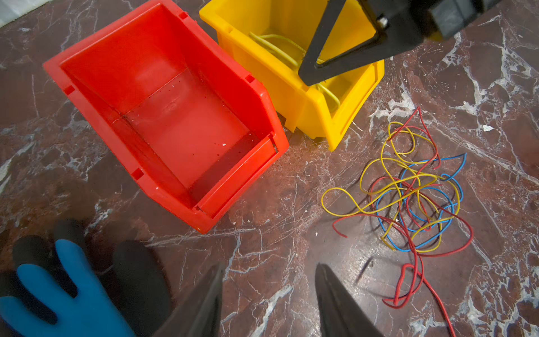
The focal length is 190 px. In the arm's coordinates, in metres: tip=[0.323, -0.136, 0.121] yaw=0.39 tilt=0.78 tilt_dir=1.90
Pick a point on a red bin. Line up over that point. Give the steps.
Red bin: pixel (256, 87)
Spot straight below the gripper: (262, 251)
Offset right in the image ≈ -0.008 m
Offset up in the image ≈ 0.130 m
Image right, in the arm's axes = (cos(yaw), sin(yaw)) = (cos(0.39), sin(0.39)) = (0.925, 0.380)
Image up, in the arm's axes = (-sin(yaw), cos(yaw)) = (-0.380, 0.925)
Move = offset right × image right + offset up × image up = -0.008 × (0.925, 0.380) + 0.130 × (-0.380, 0.925) = (-0.057, 0.117) m
Target = tip + move = (0.323, -0.136) + (-0.057, 0.117) = (0.266, -0.019) m
Length of the move = √((-0.057)² + 0.117²) = 0.130 m
Lined up already (within 0.02 m)? 0.130 ≥ 0.02, so no
